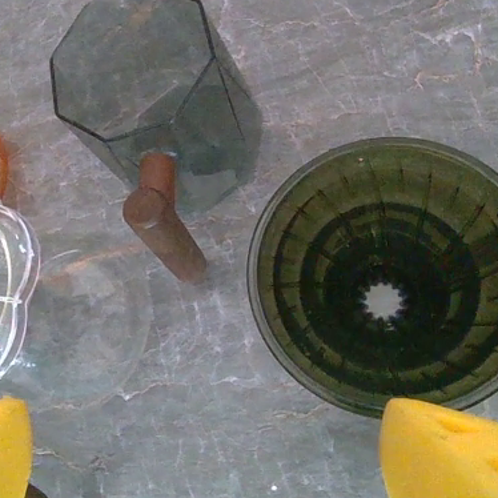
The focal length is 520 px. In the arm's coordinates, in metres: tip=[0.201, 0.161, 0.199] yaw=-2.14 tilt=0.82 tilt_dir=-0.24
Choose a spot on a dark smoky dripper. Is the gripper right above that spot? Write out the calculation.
Dark smoky dripper: pixel (398, 273)
Where the gripper would land: (325, 404)
Gap right in the picture ≈ 0.041 m
Gap up in the picture ≈ 0.063 m
Picture right, in the arm's axes = (cos(yaw), sin(yaw)) = (cos(-2.14), sin(-2.14)) = (-0.539, -0.842)
Picture up, in the arm's axes = (-sin(yaw), cos(yaw)) = (0.842, -0.539)
Move = gap right × picture right + gap up × picture up = 0.041 × (-0.539, -0.842) + 0.063 × (0.842, -0.539) = (0.031, -0.068) m
New position = tip + move = (0.201, 0.161) + (0.031, -0.068) = (0.232, 0.093) m
Length of the move = √(0.031² + (-0.068)²) = 0.075 m
Lined up (within 0.02 m)? 0.075 ≥ 0.02, so no
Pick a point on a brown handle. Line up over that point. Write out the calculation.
Brown handle: pixel (167, 225)
Where the gripper would land: (325, 404)
Gap right in the picture ≈ -0.052 m
Gap up in the picture ≈ 0.074 m
Picture right, in the arm's axes = (cos(yaw), sin(yaw)) = (cos(-2.14), sin(-2.14)) = (-0.539, -0.842)
Picture up, in the arm's axes = (-sin(yaw), cos(yaw)) = (0.842, -0.539)
Move = gap right × picture right + gap up × picture up = -0.052 × (-0.539, -0.842) + 0.074 × (0.842, -0.539) = (0.090, 0.004) m
New position = tip + move = (0.201, 0.161) + (0.090, 0.004) = (0.291, 0.165) m
Length of the move = √(0.090² + 0.004²) = 0.090 m
Already lined up (within 0.02 m)? 0.090 ≥ 0.02, so no
